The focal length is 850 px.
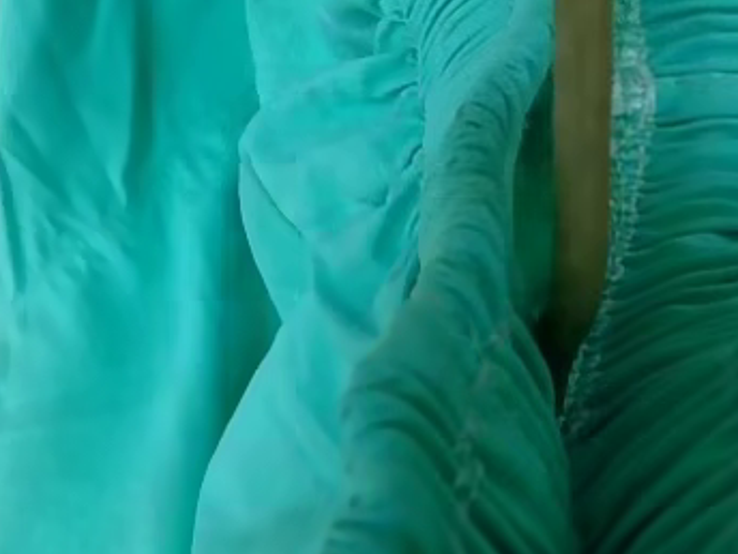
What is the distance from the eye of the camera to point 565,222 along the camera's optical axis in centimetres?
8.1

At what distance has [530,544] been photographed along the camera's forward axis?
0.069 meters

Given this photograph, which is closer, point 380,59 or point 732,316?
point 732,316

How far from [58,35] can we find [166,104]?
0.025m

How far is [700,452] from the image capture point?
73 millimetres

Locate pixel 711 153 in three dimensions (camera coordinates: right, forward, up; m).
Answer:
(0.037, 0.090, 0.013)

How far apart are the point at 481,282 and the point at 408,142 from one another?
0.064 metres

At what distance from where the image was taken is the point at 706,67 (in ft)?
0.306

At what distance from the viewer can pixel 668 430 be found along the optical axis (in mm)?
75

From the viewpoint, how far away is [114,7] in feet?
0.603

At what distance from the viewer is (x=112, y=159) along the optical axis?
0.619ft

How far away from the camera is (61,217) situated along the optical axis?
0.619ft

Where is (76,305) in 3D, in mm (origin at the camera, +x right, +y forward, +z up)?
(-63, 187, -6)

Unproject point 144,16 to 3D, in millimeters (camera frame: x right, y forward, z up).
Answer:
(-47, 185, 55)

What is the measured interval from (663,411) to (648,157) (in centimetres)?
2.9

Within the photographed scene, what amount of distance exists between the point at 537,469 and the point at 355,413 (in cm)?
1.7

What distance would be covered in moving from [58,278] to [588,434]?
142 millimetres

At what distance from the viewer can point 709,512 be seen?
2.78 inches

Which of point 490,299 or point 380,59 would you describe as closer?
point 490,299

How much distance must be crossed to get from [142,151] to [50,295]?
0.122ft
